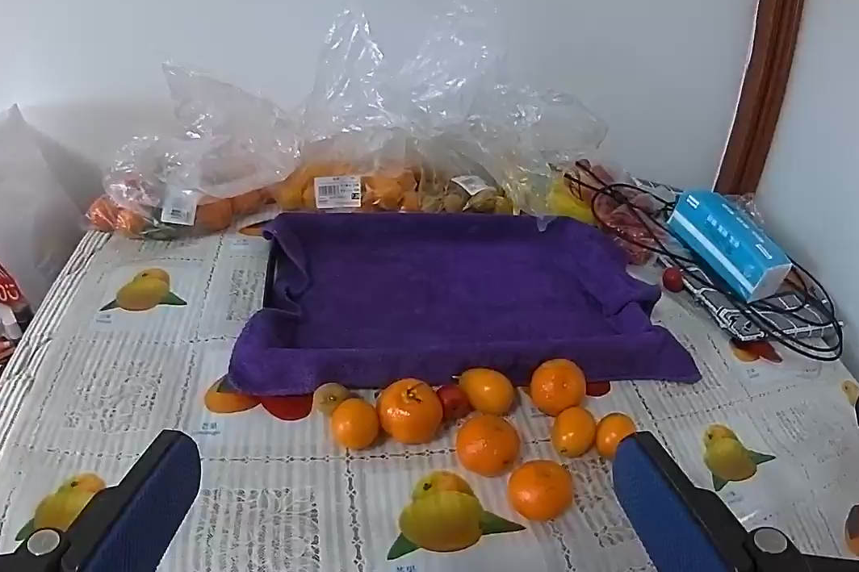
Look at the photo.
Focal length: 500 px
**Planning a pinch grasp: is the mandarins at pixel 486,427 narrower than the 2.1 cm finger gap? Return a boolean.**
false

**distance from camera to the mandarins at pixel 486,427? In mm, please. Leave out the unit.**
309

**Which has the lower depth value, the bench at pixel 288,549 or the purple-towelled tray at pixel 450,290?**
bench

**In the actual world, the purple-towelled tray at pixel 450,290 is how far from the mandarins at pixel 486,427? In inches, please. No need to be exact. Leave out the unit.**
7

